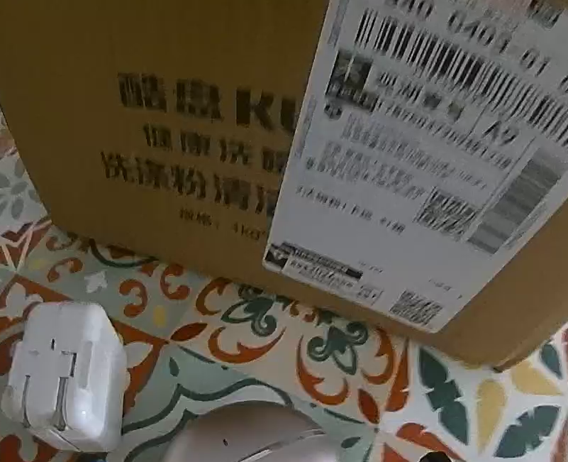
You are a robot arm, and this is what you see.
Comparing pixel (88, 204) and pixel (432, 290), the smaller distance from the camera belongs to pixel (432, 290).
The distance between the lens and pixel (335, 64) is 103mm.
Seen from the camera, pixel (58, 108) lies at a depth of 142mm.
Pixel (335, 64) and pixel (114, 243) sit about 141mm from each other.
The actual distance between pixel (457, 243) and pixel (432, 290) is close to 26mm.
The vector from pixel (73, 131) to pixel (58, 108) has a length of 12mm.
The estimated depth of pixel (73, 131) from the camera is 149mm.
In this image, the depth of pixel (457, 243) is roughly 130mm.
